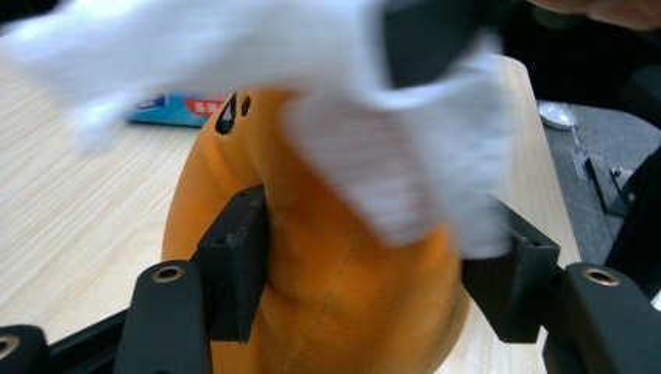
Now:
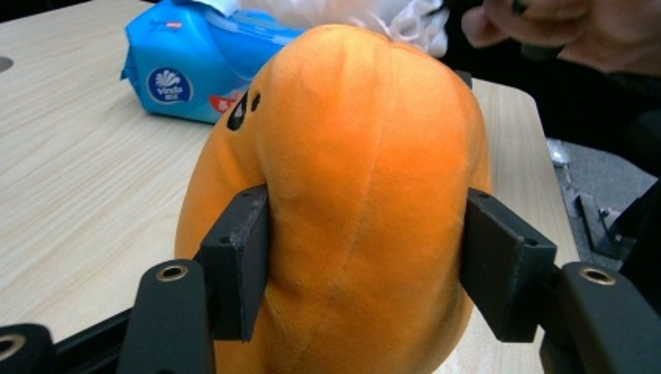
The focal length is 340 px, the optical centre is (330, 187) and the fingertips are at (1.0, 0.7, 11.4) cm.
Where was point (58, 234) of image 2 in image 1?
[45, 253]
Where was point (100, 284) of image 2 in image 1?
[88, 299]
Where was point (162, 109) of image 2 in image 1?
[141, 117]
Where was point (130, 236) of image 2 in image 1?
[115, 249]
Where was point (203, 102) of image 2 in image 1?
[180, 105]
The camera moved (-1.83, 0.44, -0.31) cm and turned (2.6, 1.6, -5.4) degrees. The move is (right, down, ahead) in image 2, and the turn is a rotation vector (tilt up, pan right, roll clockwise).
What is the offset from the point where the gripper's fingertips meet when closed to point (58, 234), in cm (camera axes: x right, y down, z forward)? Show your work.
Match in image 1: (45, 253)
Lens distortion: small
Corrected for the turn = (45, 253) rotated by (-2.6, -1.6, 5.4) degrees = (20, 242)
Parallax in x = 20 - 58 = -38 px
Pixels from centre = 20 - 330 = -310 px
Depth = (focal length · move right - pixels from centre · move ahead) / parallax = (340 · (-1.83) - (-310) · (-0.31)) / (-38) = (-622.2 - 96.1) / (-38) = -718.3 / (-38) = 18.9 cm
Right of the camera ≈ -15.3 cm
Down from the camera ≈ 2.7 cm
From the fingertips = (right, down, depth) - fingertips = (-15.3, 2.7, 18.9) - (1.0, 0.7, 11.4) = (-16.3, 2.0, 7.5) cm
Would the fingertips close on that exact spot? no
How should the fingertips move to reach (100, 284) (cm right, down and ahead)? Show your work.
Match in image 1: (88, 299)
Lens distortion: small
Corrected for the turn = (88, 299) rotated by (-2.6, -1.6, 5.4) degrees = (59, 294)
Parallax in x = 59 - 100 = -41 px
Pixels from centre = 59 - 330 = -271 px
Depth = (focal length · move right - pixels from centre · move ahead) / parallax = (340 · (-1.83) - (-271) · (-0.31)) / (-41) = (-622.2 - 84.01) / (-41) = -706.21 / (-41) = 17.2 cm
Right of the camera ≈ -11.8 cm
Down from the camera ≈ 5.0 cm
From the fingertips = (right, down, depth) - fingertips = (-11.8, 5.0, 17.2) - (1.0, 0.7, 11.4) = (-12.8, 4.3, 5.8) cm
Would the fingertips close on that exact spot? no
